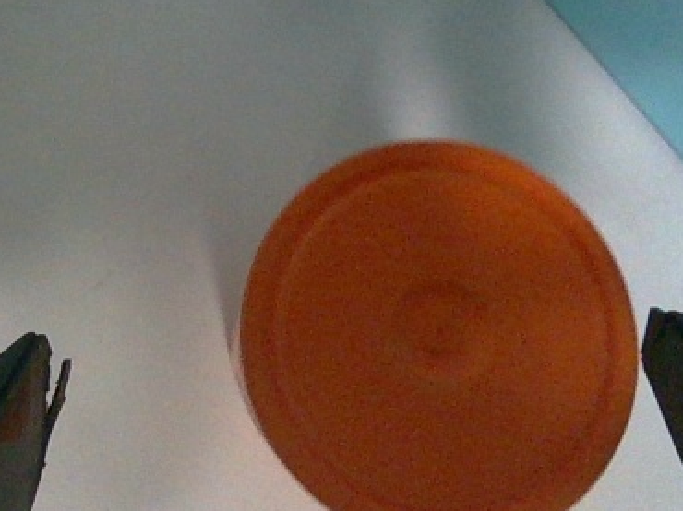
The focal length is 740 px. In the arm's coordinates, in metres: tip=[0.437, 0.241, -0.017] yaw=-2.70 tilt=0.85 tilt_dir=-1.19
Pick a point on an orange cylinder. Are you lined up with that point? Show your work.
Orange cylinder: at (438, 360)
Where the gripper would land if it went straight down: (317, 339)
Offset right in the image ≈ 0.011 m
Offset up in the image ≈ -0.004 m
Image right, in the arm's axes = (cos(yaw), sin(yaw)) = (cos(-2.70), sin(-2.70)) = (-0.904, -0.427)
Image up, in the arm's axes = (-sin(yaw), cos(yaw)) = (0.427, -0.904)
Move = offset right × image right + offset up × image up = 0.011 × (-0.904, -0.427) + (-0.004) × (0.427, -0.904) = (-0.012, -0.001) m
Target = tip + move = (0.437, 0.241) + (-0.012, -0.001) = (0.425, 0.240) m
Length of the move = √((-0.012)² + (-0.001)²) = 0.012 m
Lined up (within 0.02 m)? 0.012 < 0.02, so yes
